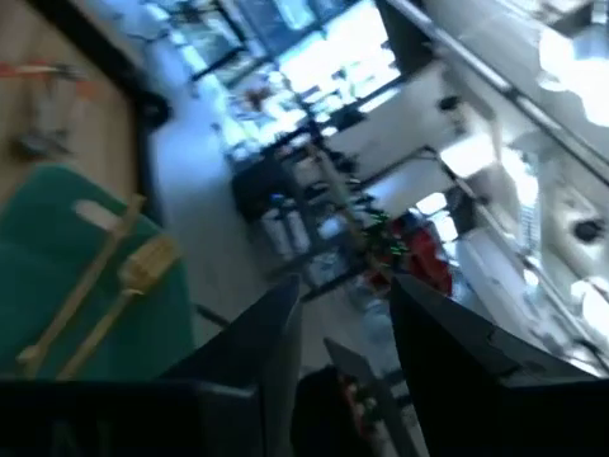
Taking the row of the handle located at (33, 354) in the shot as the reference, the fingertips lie above it.
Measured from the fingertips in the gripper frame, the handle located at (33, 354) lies 7.5 inches left, 4.4 inches down and 4.7 inches forward.
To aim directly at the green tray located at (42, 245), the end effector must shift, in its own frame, down.
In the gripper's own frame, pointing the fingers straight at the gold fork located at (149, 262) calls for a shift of 5.9 inches left and 3.5 inches down.
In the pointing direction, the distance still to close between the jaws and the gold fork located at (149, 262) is 8.3 inches.
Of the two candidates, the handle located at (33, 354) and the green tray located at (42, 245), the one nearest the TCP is the handle.
